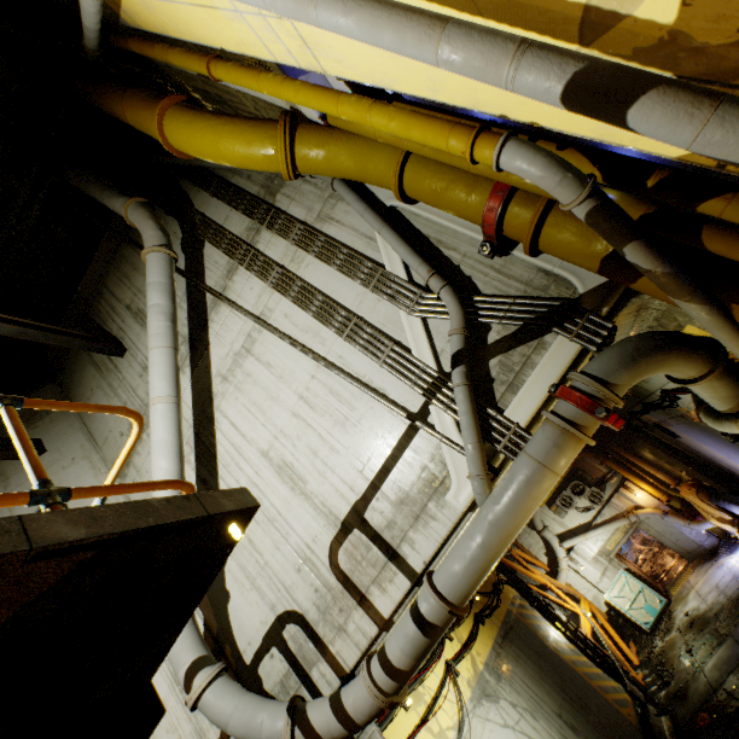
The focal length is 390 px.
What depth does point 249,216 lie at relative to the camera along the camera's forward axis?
8082mm

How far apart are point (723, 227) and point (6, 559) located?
17.6 feet

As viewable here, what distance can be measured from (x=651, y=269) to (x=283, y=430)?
5.69 meters

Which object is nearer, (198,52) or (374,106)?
(374,106)

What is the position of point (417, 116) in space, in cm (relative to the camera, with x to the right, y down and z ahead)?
(45, -239, 369)

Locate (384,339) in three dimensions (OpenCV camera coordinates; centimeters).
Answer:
(24, -46, 608)

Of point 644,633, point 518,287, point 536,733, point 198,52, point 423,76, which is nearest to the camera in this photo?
point 423,76

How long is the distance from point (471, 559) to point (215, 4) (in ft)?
23.5

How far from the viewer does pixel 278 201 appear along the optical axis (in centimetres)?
796

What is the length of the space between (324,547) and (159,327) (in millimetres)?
4837

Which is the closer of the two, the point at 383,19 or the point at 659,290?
the point at 383,19

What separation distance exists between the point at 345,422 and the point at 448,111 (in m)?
4.40

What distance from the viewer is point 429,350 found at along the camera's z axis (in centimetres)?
574

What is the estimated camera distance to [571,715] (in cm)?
1013

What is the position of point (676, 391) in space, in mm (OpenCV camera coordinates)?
(6213, 455, 7762)

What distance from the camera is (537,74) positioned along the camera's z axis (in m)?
2.13

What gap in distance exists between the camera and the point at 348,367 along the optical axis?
6.48m

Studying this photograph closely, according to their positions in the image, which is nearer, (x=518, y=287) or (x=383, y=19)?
(x=383, y=19)

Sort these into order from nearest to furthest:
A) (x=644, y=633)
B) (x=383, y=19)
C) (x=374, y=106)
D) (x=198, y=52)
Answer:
(x=383, y=19)
(x=374, y=106)
(x=198, y=52)
(x=644, y=633)

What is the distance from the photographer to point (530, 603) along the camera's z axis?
14710mm

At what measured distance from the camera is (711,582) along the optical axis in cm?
1514

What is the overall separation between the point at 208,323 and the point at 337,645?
6485 mm

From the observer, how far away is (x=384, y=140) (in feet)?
17.6
